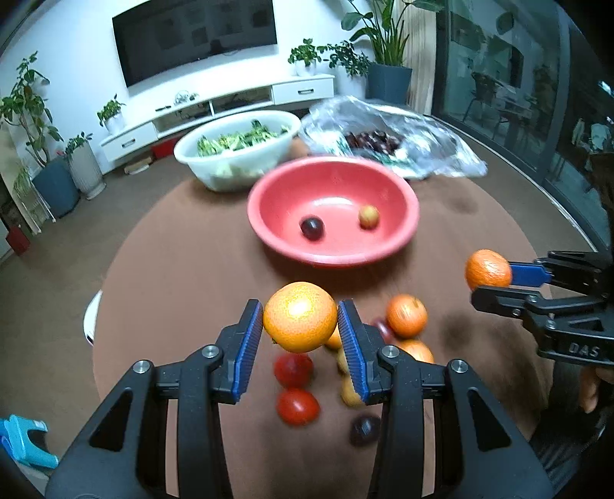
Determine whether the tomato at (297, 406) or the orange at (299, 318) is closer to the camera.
The orange is nearer the lens.
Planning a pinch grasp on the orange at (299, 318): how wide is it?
Close to 1.4 inches.
